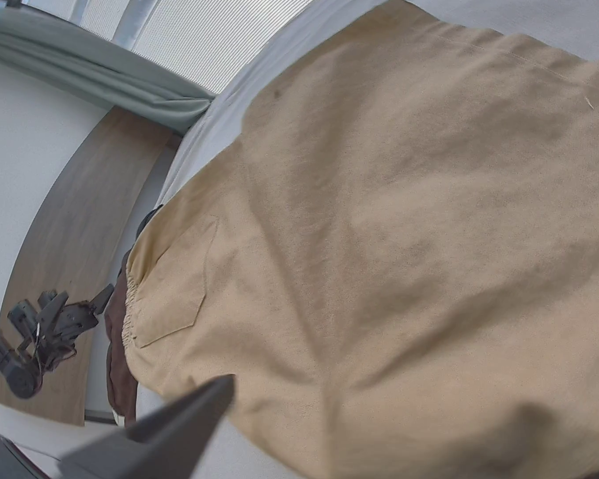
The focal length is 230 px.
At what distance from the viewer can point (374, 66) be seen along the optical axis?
13.2 cm

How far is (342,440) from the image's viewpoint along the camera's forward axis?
6.7 cm

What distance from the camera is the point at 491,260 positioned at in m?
0.06

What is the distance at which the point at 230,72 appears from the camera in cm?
103.9

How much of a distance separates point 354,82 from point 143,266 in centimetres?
32.5

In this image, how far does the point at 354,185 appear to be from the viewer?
0.389ft

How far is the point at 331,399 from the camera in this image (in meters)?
0.08

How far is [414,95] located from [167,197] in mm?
667

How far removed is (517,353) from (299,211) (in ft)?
0.38

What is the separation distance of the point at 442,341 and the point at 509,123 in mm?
91

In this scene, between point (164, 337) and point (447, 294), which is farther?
point (164, 337)

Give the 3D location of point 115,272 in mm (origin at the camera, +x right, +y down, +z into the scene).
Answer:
(-757, 119, 788)

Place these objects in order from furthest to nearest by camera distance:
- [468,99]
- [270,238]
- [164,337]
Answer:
1. [164,337]
2. [270,238]
3. [468,99]

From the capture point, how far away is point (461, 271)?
0.07 m

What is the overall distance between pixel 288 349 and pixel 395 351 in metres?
0.06

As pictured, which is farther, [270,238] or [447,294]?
[270,238]

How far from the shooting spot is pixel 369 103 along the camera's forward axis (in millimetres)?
129

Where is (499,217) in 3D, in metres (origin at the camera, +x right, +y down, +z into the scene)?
(0.068, -0.009, 0.061)

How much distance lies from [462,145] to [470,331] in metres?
0.07

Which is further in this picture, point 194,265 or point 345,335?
point 194,265

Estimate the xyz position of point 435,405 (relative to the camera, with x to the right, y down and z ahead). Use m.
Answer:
(0.043, 0.052, 0.054)

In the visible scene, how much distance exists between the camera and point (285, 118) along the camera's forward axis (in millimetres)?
160

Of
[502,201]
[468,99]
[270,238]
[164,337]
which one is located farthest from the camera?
[164,337]
